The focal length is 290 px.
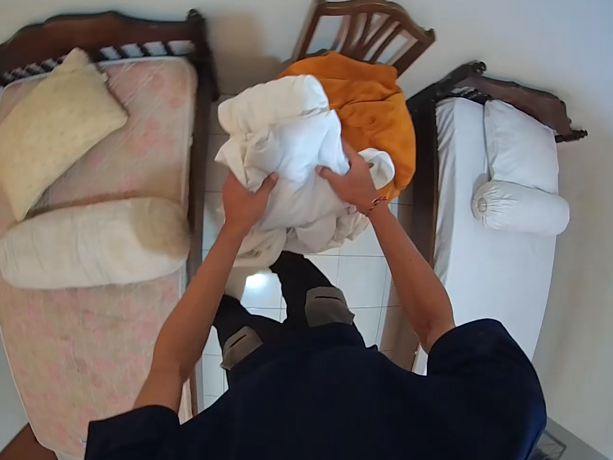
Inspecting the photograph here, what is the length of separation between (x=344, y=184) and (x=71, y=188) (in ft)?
3.155

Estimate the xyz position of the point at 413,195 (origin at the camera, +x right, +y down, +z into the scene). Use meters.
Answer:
(0.520, -0.160, 1.346)

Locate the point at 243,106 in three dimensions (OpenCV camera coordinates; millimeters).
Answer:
(-113, -234, 510)

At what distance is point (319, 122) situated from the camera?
0.518 m

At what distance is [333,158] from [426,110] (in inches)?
37.02

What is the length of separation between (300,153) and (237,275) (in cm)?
109.4

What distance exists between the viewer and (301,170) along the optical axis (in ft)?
1.715

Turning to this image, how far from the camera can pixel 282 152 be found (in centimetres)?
51.4

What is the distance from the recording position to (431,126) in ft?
3.910

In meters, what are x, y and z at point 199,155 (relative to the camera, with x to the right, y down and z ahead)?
(-0.392, -0.280, 1.014)

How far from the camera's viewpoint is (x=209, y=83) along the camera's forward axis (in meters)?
0.990

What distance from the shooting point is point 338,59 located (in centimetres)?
85.3

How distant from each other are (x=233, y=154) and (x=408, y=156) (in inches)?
29.20

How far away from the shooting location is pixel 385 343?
1640mm

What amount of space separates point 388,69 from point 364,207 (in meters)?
0.643

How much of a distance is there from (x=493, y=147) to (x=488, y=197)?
0.891 ft

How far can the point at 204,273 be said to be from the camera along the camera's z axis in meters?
0.444

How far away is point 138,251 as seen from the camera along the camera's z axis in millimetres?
773

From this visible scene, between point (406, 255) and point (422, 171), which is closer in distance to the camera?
point (406, 255)
